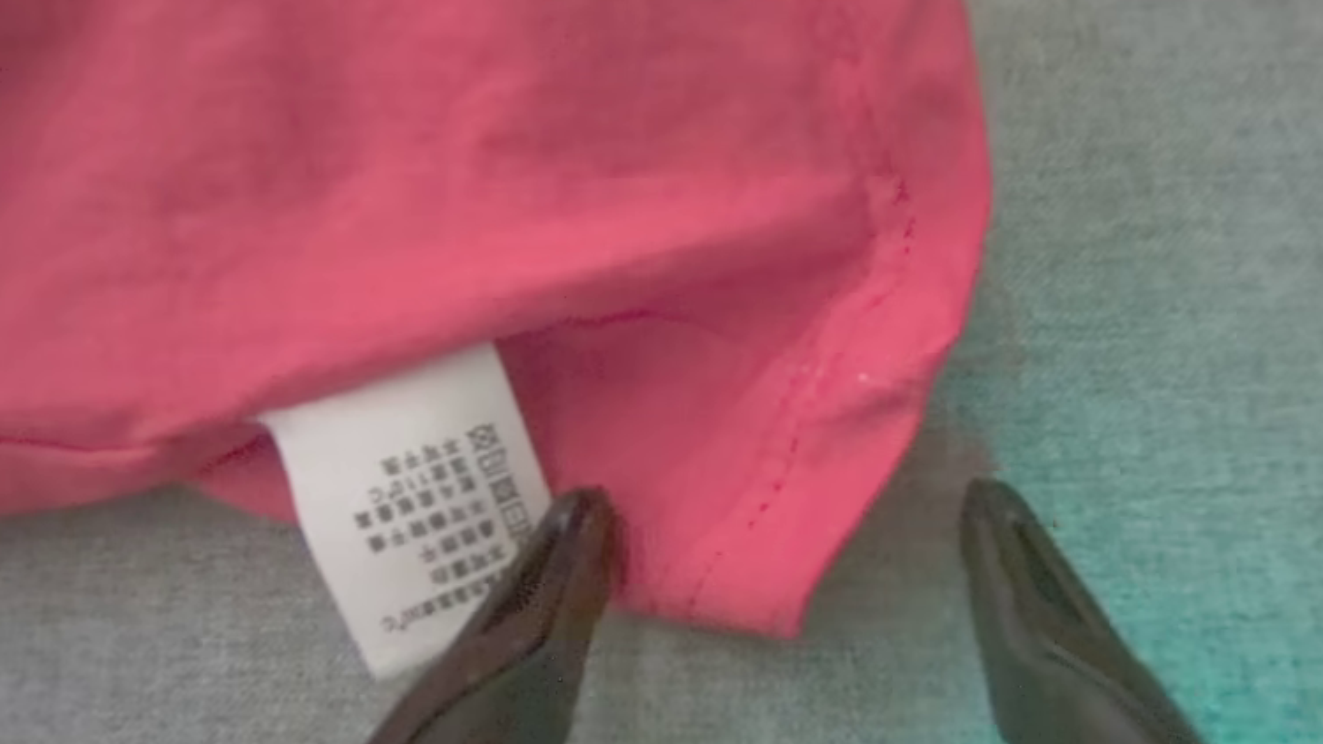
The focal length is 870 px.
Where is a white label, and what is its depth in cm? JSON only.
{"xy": [422, 498], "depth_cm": 9.7}
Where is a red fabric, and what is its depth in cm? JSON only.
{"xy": [233, 66], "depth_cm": 10.1}
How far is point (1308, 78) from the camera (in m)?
0.114
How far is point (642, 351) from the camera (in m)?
0.104
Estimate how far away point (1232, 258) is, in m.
0.106
